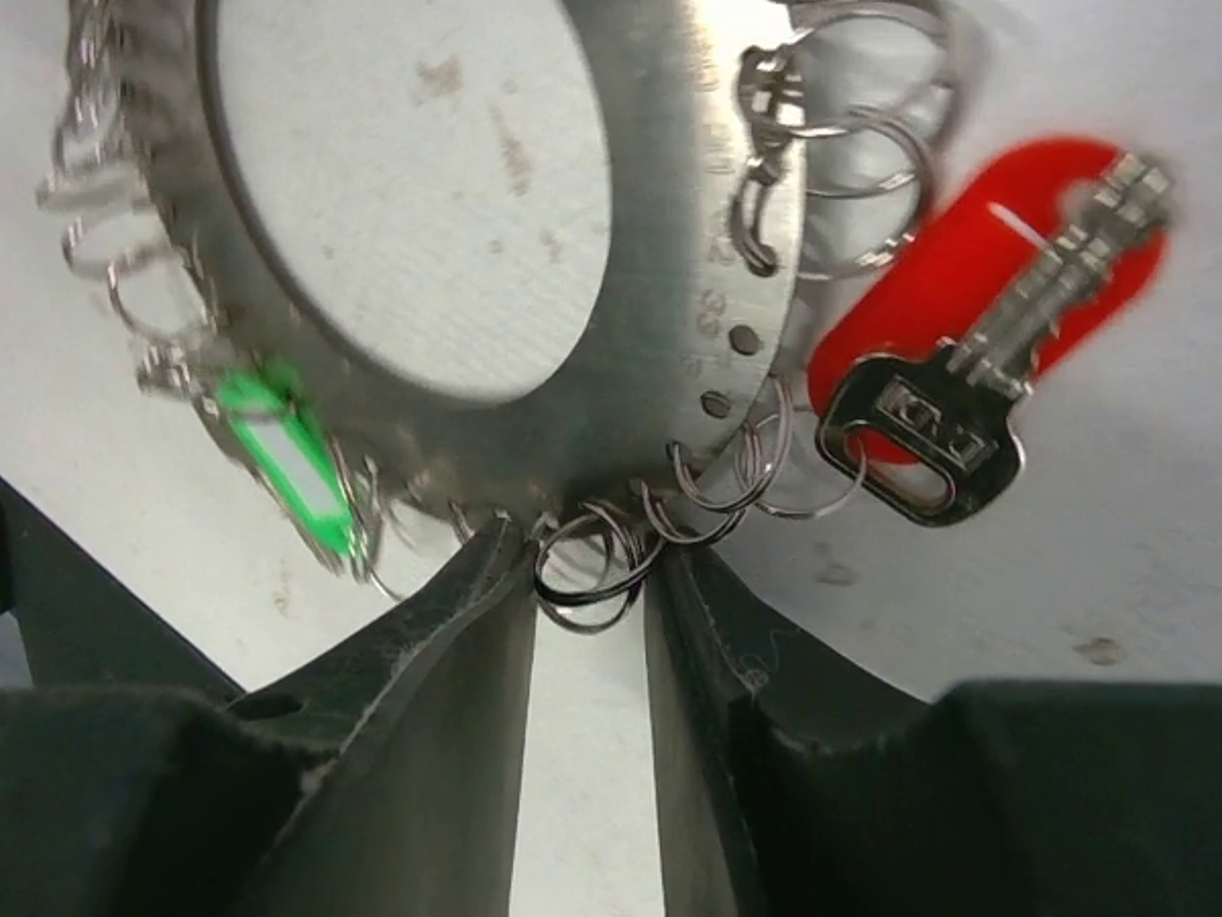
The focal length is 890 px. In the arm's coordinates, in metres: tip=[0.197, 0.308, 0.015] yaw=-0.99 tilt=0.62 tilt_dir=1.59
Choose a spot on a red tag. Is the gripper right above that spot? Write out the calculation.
Red tag: at (927, 300)
Going straight down, the gripper lands at: (605, 517)
Gap right in the picture: about 0.045 m
Gap up in the picture: about 0.051 m
Picture right, in the arm's axes = (cos(yaw), sin(yaw)) = (cos(-0.99), sin(-0.99)) = (0.549, -0.836)
Picture up, in the arm's axes = (-sin(yaw), cos(yaw)) = (0.836, 0.549)
Move = gap right * picture right + gap up * picture up = 0.045 * (0.549, -0.836) + 0.051 * (0.836, 0.549) = (0.067, -0.010) m
Target = tip + move = (0.197, 0.308) + (0.067, -0.010) = (0.264, 0.298) m
Length of the move = sqrt(0.067^2 + (-0.010)^2) = 0.068 m
Lined up (within 0.02 m)? 0.068 >= 0.02, so no
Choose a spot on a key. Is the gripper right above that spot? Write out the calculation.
Key: at (933, 406)
Going straight down, the gripper lands at: (605, 517)
Gap right in the picture: about 0.049 m
Gap up in the picture: about 0.037 m
Picture right, in the arm's axes = (cos(yaw), sin(yaw)) = (cos(-0.99), sin(-0.99)) = (0.549, -0.836)
Picture up, in the arm's axes = (-sin(yaw), cos(yaw)) = (0.836, 0.549)
Move = gap right * picture right + gap up * picture up = 0.049 * (0.549, -0.836) + 0.037 * (0.836, 0.549) = (0.058, -0.021) m
Target = tip + move = (0.197, 0.308) + (0.058, -0.021) = (0.255, 0.287) m
Length of the move = sqrt(0.058^2 + (-0.021)^2) = 0.062 m
Lined up (within 0.02 m)? 0.062 >= 0.02, so no
